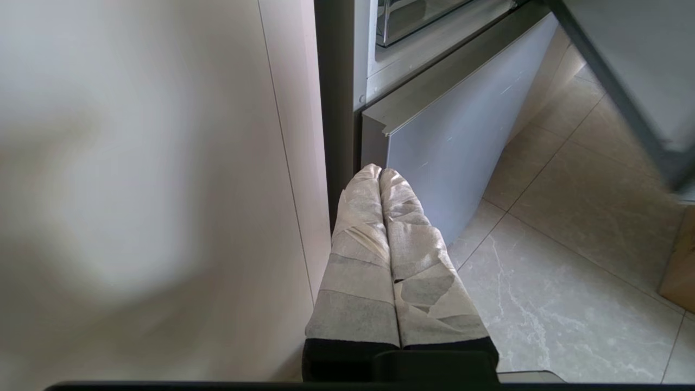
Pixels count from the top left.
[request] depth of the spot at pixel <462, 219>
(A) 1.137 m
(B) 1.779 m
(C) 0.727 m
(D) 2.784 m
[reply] (A)
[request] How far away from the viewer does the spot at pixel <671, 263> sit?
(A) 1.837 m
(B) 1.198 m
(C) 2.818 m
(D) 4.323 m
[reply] (B)
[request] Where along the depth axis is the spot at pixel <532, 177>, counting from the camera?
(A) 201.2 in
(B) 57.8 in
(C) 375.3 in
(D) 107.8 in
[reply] (B)
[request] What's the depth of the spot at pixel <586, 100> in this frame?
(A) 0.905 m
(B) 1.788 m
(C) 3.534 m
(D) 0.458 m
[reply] (B)
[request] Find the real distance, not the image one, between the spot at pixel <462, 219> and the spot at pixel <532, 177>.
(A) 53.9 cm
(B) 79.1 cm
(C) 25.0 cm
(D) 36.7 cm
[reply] (A)
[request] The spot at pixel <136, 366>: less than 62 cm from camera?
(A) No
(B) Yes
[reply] (B)
